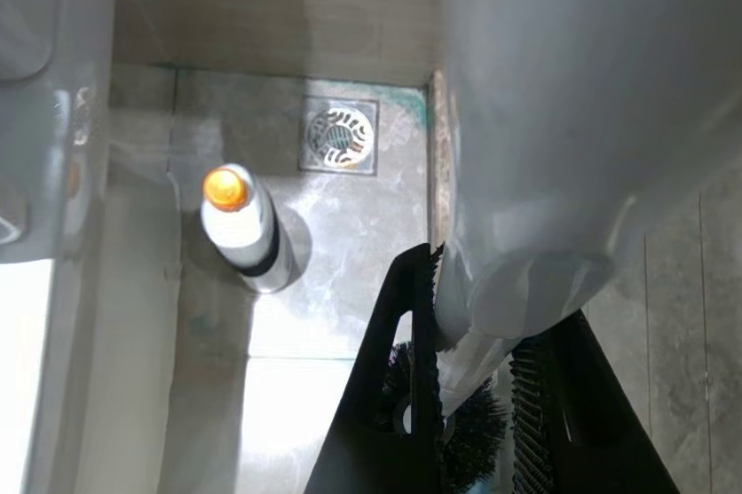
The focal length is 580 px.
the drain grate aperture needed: 97 mm.
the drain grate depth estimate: 756 mm.
